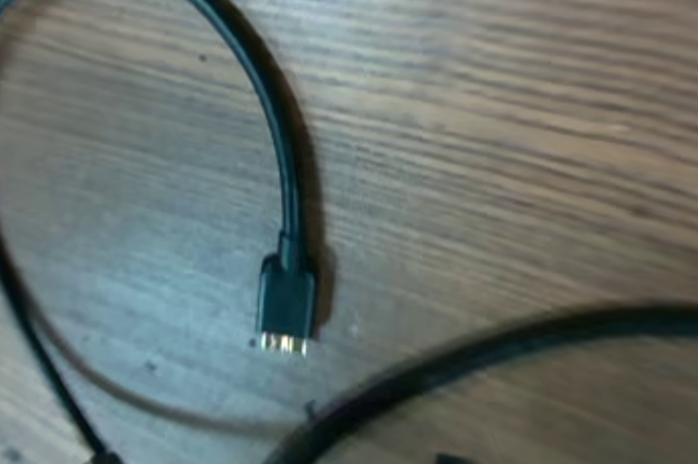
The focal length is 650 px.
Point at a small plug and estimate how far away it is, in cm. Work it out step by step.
Pixel: (286, 282)
Edges: (258, 302), (314, 307)
Apparent size = √((314 - 258)² + (307 - 302)²) = 56 px
Actual size ≈ 1.5 cm
Depth = focal length · actual size / apparent size = 650 · 1.5 / 56 = 17.4 cm
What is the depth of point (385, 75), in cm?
14.4
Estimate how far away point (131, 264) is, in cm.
19.9
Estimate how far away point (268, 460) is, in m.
0.200
